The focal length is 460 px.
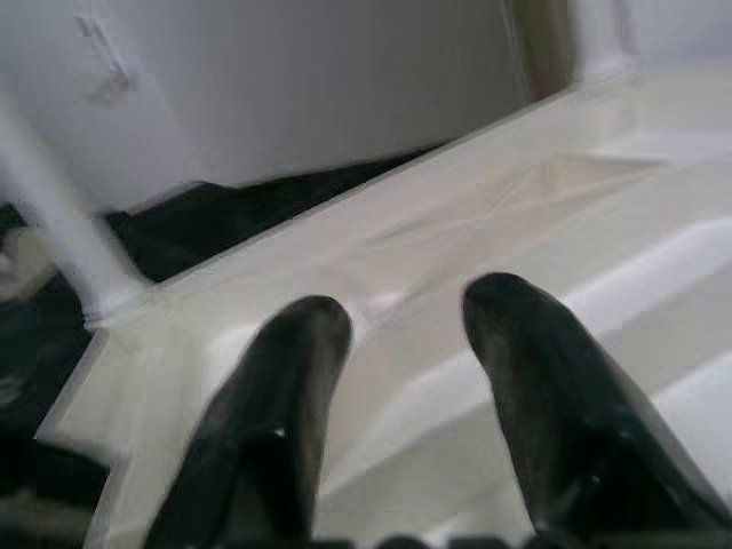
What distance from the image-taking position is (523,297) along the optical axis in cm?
8.5

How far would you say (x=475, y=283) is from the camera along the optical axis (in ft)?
0.33

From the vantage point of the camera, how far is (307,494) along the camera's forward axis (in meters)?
0.07

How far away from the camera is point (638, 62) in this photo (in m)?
0.38

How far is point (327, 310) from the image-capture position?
0.10m

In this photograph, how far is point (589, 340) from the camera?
0.243ft

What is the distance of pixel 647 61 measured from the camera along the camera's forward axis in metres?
0.38

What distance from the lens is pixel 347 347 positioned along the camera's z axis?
0.328ft
